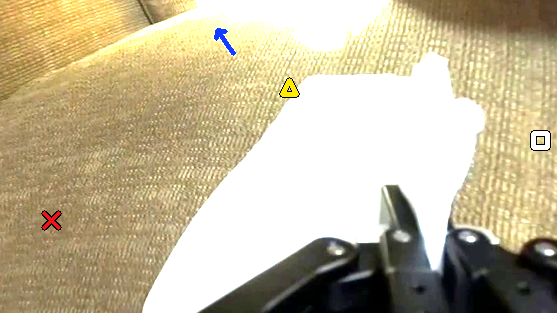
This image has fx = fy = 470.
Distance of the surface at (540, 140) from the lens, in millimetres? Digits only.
236

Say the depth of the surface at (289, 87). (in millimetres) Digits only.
306

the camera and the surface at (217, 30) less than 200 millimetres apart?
no

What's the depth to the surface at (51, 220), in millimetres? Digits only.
350

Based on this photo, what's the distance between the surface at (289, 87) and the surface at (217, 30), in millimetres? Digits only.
138

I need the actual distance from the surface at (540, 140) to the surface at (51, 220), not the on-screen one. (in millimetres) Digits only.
325

